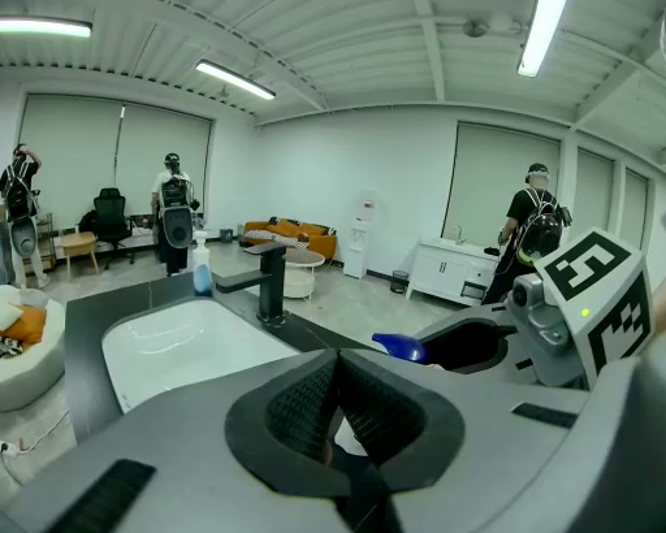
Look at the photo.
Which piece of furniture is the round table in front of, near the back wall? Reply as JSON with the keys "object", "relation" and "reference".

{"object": "round table", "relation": "in front of", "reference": "orange sofa"}

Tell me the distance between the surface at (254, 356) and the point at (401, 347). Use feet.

~1.1 feet

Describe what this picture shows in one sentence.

A wide-angle view from a gripper shows a white sink with a black faucet in a bright room, with three people wearing backpacks standing further back.

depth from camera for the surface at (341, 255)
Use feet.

Roughly 11.7 feet.

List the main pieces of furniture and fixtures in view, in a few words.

Sink, faucet, office chair, sofa, tables, white cabinet, water dispenser

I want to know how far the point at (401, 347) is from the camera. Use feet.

Its depth is about 0.5 feet.

